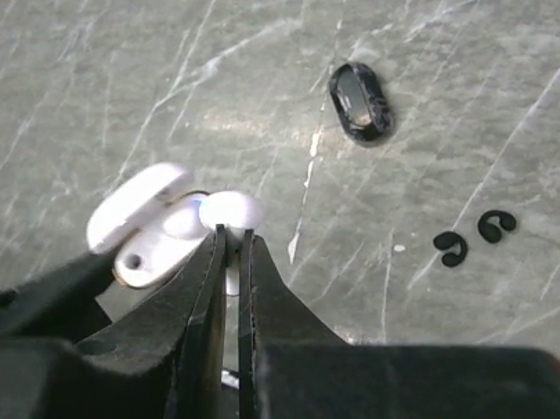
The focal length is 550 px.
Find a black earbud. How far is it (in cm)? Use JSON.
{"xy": [490, 233], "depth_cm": 40.2}
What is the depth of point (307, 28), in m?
0.478
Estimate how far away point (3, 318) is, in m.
0.228
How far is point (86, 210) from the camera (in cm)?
54.0
